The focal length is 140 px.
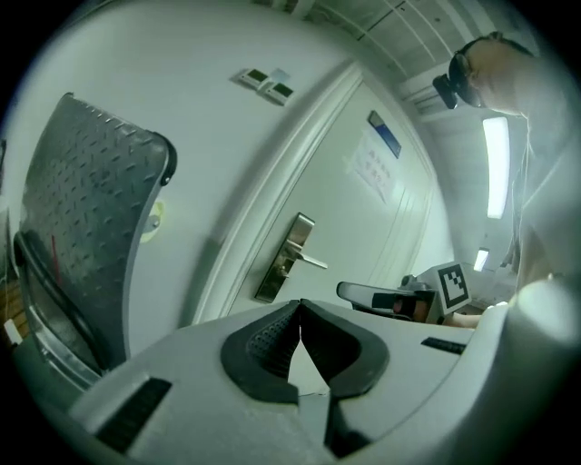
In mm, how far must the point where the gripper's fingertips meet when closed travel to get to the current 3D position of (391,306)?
125

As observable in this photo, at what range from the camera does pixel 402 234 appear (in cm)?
70.5

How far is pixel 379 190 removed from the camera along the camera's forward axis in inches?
22.94

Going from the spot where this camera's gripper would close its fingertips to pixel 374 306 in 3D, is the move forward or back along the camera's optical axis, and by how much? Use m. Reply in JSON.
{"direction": "forward", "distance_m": 0.038}

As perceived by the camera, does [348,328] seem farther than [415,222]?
No

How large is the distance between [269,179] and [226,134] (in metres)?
0.19

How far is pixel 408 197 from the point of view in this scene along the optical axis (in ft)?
2.26

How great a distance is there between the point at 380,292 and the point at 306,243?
34.4cm

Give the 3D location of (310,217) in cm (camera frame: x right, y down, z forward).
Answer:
(6.0, -5.4, 47.6)

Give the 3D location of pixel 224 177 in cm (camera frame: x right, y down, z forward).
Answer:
(-19.6, -15.9, 35.4)

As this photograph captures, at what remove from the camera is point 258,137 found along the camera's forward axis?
0.37 metres

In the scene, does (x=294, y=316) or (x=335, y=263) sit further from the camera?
(x=335, y=263)

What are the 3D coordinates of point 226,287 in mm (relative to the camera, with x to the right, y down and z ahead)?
(-211, 174, 395)

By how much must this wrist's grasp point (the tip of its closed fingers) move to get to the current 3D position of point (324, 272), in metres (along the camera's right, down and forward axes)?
(0.120, 0.105, 0.424)

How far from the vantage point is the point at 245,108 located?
33.7 cm

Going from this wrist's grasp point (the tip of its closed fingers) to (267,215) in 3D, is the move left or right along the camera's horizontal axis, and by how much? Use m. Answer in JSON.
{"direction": "left", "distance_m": 0.087}

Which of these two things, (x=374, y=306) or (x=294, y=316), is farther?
(x=374, y=306)

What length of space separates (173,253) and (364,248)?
735mm

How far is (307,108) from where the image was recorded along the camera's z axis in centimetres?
39.2

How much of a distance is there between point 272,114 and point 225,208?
346 mm

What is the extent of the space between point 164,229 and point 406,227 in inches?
45.12

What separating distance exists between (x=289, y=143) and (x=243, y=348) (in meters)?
0.47

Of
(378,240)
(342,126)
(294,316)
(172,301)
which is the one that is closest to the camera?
(294,316)

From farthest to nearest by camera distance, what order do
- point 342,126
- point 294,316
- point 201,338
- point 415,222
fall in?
point 415,222
point 342,126
point 294,316
point 201,338

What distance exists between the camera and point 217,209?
0.36 meters

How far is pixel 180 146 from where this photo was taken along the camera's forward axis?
292mm

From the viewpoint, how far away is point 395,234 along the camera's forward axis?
67.5 cm
